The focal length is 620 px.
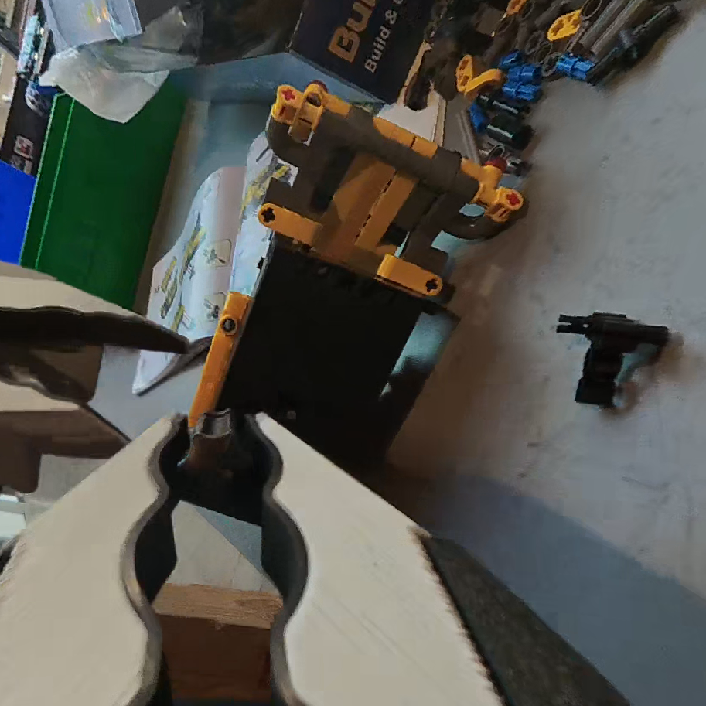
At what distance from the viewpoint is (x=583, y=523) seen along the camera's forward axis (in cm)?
18.3

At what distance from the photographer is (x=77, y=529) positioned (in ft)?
0.289

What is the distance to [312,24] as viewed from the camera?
0.297m

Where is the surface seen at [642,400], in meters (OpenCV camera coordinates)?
(0.073, 0.015, 0.184)

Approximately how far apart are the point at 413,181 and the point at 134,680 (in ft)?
0.674

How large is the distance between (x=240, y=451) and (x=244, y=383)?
0.102 m

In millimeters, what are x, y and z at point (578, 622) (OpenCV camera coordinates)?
(59, 74, 172)

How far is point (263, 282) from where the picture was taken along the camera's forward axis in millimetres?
219

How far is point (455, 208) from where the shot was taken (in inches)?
9.40

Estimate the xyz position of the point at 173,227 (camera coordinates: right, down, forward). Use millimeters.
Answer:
(-171, -112, 591)

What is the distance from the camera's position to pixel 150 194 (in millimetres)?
640

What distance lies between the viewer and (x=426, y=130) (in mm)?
300

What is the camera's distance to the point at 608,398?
0.185m

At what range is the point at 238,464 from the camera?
0.126m
